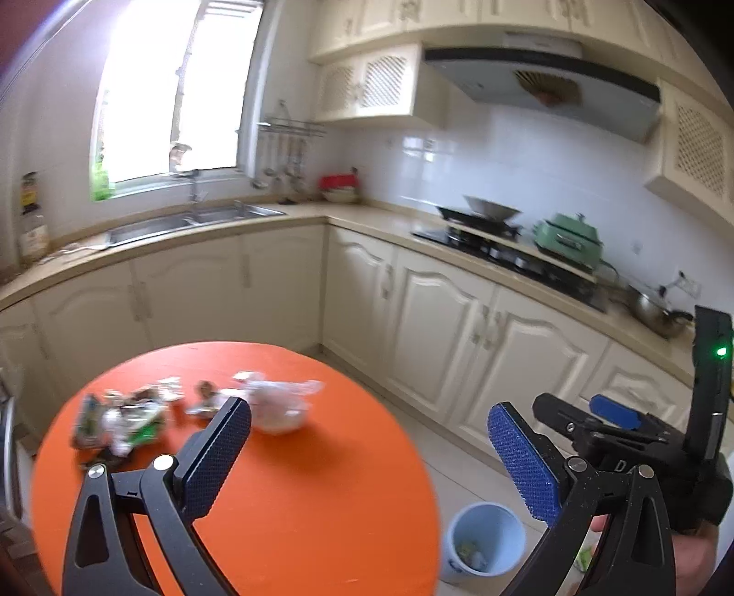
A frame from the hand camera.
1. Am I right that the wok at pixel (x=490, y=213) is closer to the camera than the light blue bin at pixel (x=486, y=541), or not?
no
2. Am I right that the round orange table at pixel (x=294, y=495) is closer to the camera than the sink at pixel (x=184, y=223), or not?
yes
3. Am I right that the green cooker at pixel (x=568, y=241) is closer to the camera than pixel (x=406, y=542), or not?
no
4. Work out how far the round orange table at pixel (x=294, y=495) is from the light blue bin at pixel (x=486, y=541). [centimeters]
approx 84.4 cm
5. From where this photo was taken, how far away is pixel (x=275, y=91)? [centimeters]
About 124.7 cm.
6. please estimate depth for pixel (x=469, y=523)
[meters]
It's about 0.752 m away.
